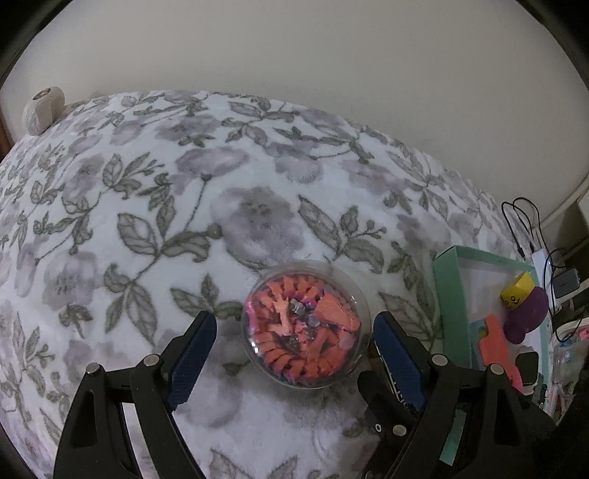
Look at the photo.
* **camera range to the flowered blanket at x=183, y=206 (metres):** 0.156
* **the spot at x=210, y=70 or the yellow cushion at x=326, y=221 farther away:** No yellow cushion visible
